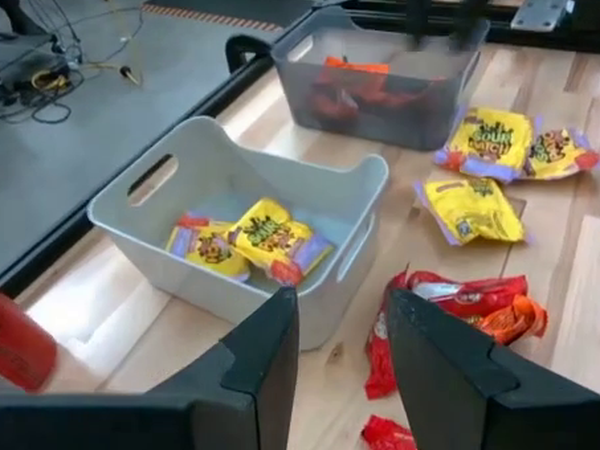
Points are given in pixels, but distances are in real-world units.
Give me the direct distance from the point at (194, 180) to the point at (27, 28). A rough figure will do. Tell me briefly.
Looks like 355 centimeters.
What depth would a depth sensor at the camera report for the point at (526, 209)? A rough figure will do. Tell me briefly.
36 centimeters, roughly.
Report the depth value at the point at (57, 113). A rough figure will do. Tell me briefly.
244 centimeters, roughly.
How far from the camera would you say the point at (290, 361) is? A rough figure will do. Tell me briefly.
9 centimeters, roughly.
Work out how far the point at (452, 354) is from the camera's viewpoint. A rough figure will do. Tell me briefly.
7 centimeters or so.
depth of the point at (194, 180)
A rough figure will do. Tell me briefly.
Estimated at 40 centimeters.
